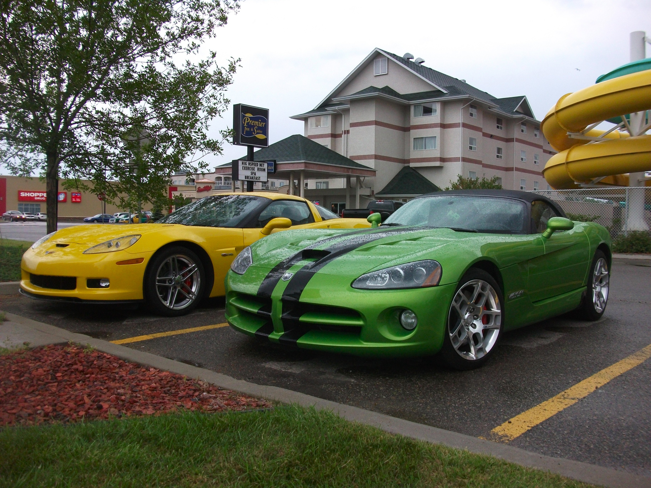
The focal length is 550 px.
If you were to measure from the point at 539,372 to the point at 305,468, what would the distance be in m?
2.32

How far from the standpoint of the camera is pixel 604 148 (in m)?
16.1

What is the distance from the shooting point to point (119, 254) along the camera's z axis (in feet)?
16.8

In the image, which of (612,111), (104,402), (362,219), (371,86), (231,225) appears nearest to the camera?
(104,402)

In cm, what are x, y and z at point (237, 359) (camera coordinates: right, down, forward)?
(-64, 84, 400)

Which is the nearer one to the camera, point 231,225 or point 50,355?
point 50,355

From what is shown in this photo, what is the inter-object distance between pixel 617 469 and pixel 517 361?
1712 mm

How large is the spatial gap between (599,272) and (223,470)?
482cm

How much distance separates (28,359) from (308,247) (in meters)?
2.01

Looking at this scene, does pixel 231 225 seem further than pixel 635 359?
Yes

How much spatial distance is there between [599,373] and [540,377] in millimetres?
474

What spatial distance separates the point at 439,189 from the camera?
37594 millimetres

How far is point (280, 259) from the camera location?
414 centimetres

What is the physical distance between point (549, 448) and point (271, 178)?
37188 mm

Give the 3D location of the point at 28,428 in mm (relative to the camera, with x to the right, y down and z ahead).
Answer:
(-1255, 779, 2332)

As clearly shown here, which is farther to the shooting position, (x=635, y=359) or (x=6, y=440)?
(x=635, y=359)

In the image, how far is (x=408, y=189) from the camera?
127 feet

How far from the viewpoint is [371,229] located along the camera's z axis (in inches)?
188

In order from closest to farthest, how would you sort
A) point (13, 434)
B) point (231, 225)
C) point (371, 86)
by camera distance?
point (13, 434)
point (231, 225)
point (371, 86)

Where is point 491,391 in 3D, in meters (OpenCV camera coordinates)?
(1.03, 0.91, 3.41)

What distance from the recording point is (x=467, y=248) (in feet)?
12.6

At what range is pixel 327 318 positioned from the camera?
3.56m

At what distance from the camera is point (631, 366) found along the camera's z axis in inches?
157
